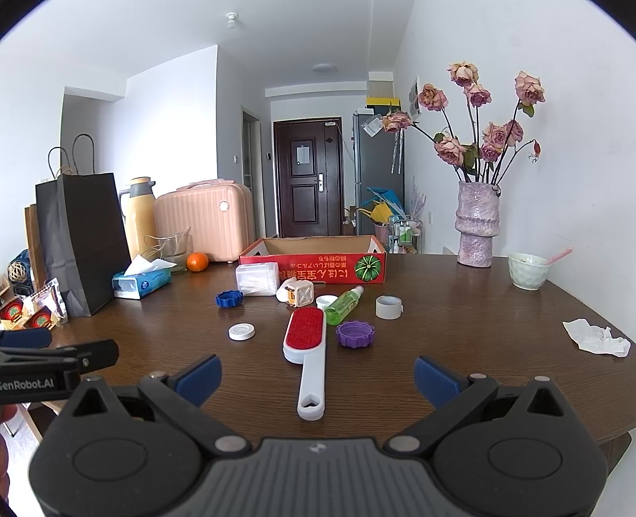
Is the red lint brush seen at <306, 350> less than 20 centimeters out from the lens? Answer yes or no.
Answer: no
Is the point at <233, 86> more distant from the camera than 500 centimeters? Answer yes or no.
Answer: no
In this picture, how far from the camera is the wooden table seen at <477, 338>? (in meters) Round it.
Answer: 0.40 meters
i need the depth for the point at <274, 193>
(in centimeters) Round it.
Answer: 488 centimeters
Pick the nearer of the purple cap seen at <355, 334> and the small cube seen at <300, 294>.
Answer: the purple cap
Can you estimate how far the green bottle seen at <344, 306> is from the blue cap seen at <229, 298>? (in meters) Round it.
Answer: 0.22 meters
